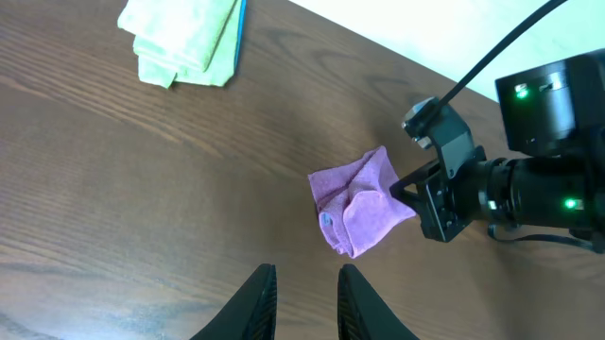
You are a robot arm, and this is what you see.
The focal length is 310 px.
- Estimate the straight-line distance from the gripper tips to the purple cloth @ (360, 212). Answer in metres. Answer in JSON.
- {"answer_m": 0.359}
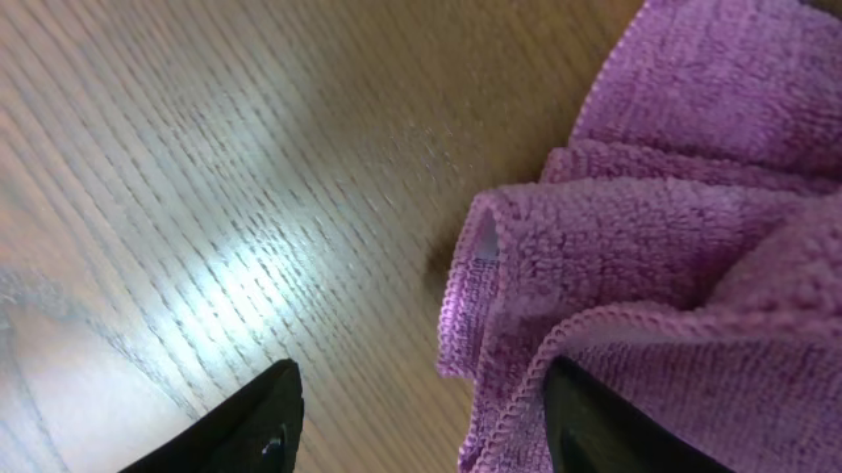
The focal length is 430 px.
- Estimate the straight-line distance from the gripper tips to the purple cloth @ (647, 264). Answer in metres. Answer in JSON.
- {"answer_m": 0.056}
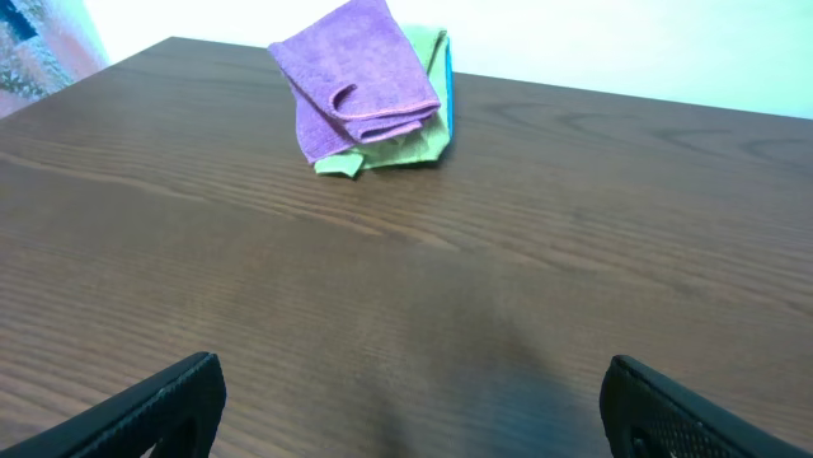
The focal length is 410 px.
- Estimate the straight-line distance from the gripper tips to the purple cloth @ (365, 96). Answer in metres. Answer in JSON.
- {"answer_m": 0.283}
